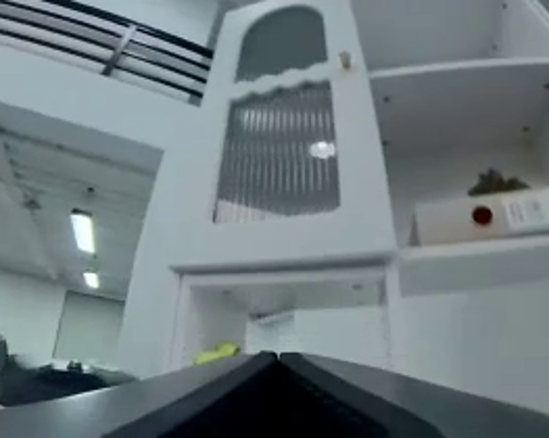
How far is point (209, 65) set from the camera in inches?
102.63

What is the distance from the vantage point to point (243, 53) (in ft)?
1.957

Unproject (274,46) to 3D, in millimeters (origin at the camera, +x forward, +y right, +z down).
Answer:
(577, -1, -342)

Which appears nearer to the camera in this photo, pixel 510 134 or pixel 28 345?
pixel 510 134

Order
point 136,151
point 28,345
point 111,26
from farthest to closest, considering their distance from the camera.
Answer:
point 28,345 > point 111,26 > point 136,151

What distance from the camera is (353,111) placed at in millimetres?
442

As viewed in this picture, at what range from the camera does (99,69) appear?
213.5cm

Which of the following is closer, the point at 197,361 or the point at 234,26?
the point at 197,361

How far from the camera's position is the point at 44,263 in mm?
4543

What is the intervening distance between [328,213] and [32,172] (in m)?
3.248

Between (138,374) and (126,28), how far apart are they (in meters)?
2.643

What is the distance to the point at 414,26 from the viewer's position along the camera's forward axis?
0.669 m

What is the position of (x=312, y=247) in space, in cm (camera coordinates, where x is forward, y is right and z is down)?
(37.2, 4.4, 3.4)

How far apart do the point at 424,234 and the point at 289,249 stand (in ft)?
0.541

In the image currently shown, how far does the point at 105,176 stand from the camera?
2.632 metres

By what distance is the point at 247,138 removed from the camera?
48.6 centimetres

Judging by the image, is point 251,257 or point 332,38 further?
point 332,38

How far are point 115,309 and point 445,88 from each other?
6534mm

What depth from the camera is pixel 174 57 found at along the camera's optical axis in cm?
244.1

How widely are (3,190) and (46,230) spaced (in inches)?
40.65

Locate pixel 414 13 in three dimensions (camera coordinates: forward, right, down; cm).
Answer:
(63.8, 33.9, -49.6)

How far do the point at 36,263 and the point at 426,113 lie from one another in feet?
19.549

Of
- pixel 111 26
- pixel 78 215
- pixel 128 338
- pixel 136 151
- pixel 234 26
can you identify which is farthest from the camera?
pixel 78 215
